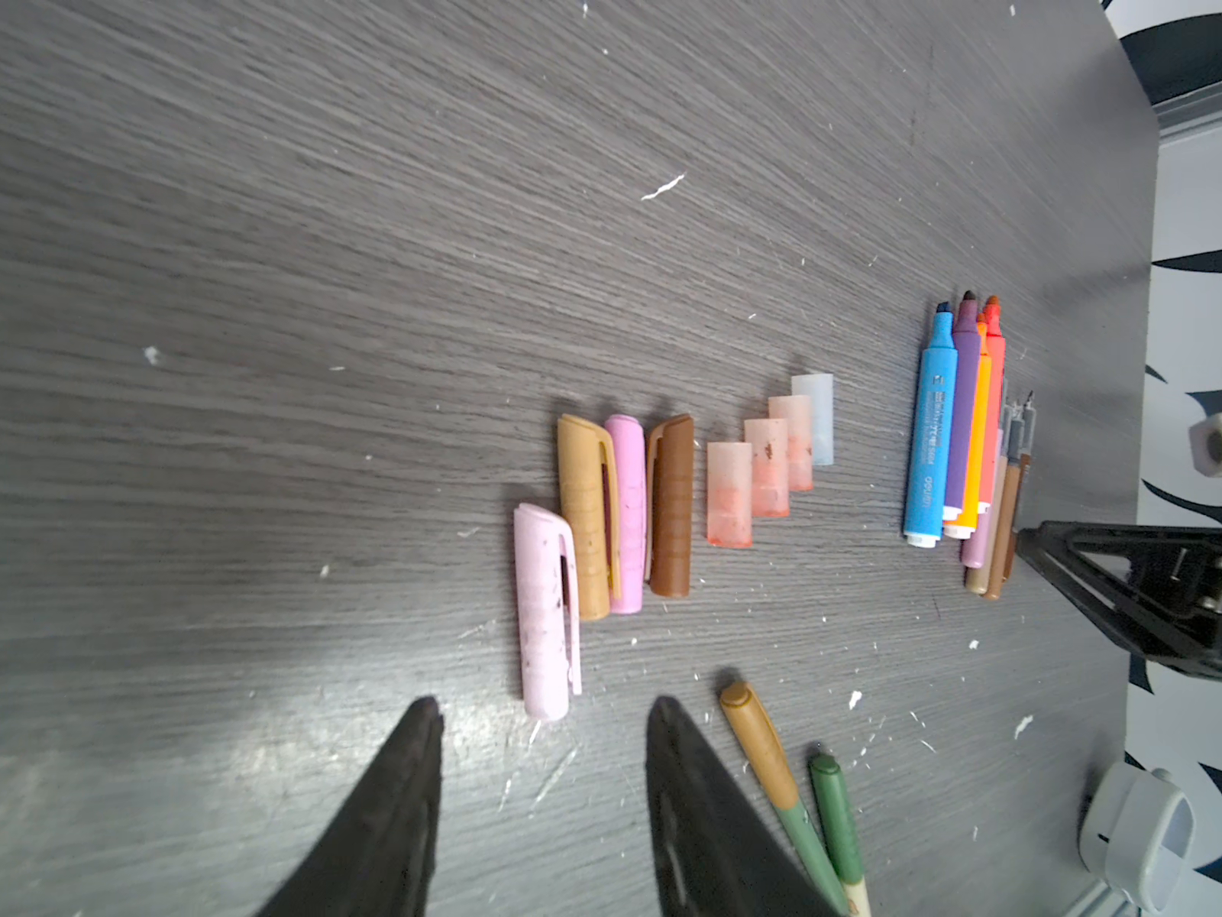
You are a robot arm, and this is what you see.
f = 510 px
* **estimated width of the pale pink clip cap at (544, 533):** 1.8 centimetres
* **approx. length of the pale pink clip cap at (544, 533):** 5.6 centimetres
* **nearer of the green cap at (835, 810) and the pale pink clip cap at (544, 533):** the pale pink clip cap
